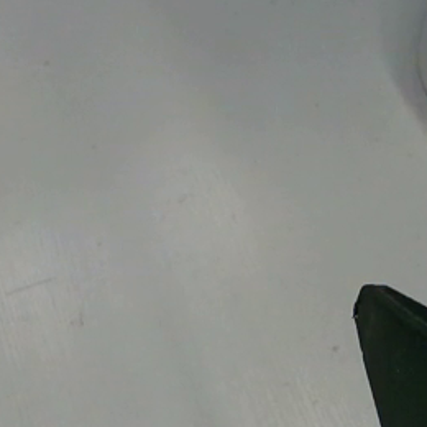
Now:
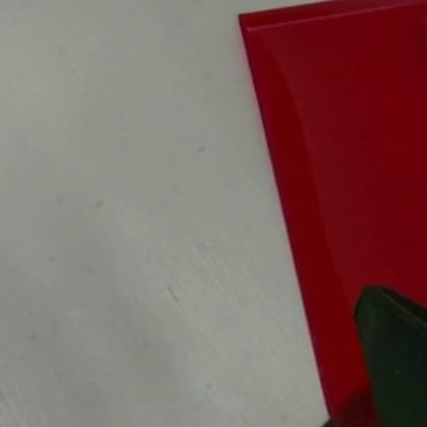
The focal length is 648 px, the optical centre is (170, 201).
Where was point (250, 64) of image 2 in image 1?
out of view
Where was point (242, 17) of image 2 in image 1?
out of view
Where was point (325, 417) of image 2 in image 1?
out of view
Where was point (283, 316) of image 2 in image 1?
out of view
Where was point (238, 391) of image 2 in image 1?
out of view
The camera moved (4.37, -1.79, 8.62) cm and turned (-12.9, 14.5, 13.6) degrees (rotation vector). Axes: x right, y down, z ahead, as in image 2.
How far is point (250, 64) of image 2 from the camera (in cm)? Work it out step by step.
Match in image 1: out of view, so can't triangulate
Depth by eye ≈ 36.9 cm
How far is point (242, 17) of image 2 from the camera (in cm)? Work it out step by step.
Match in image 1: out of view, so can't triangulate
Depth by eye ≈ 37.3 cm
